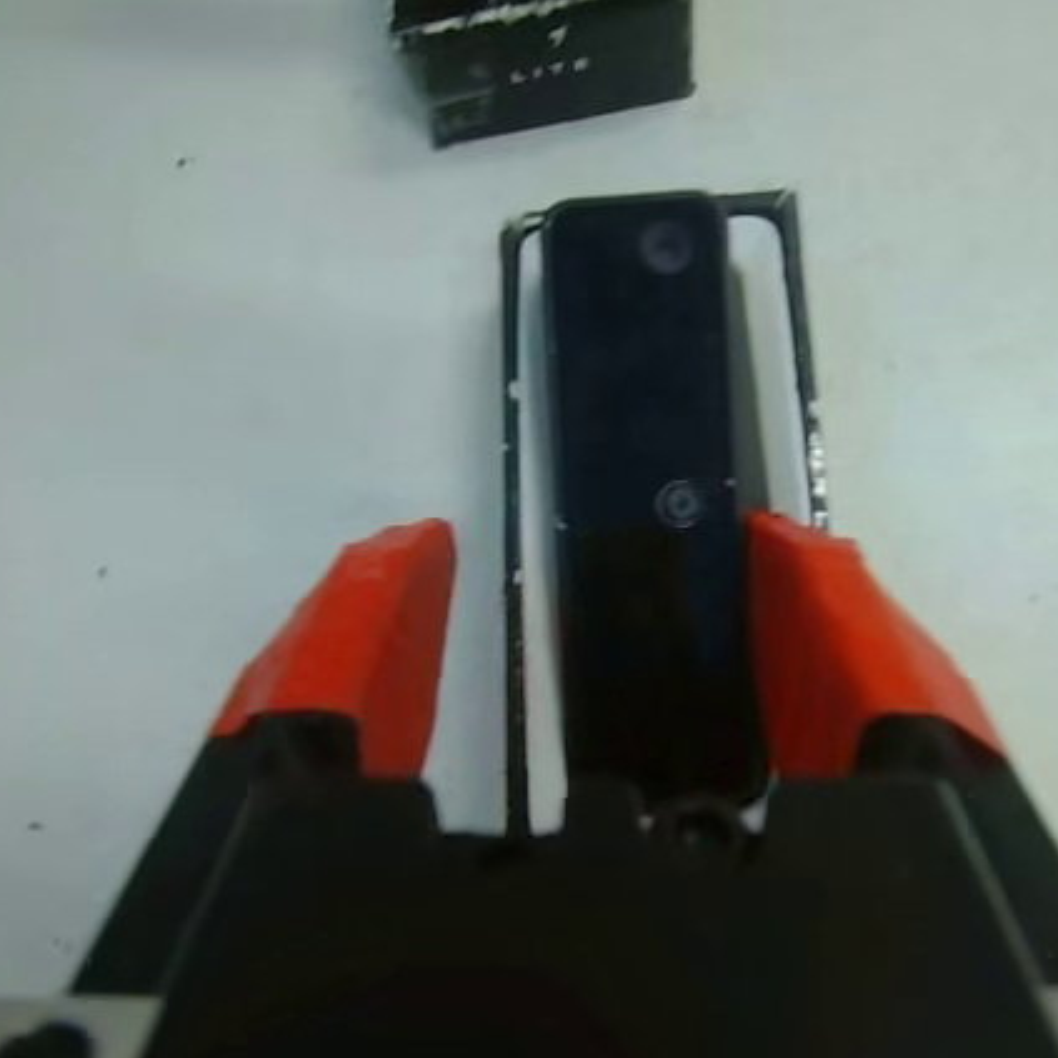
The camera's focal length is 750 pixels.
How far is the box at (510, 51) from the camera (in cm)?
13.1
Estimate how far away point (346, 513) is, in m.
0.14
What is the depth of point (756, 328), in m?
0.12
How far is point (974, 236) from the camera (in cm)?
13.4
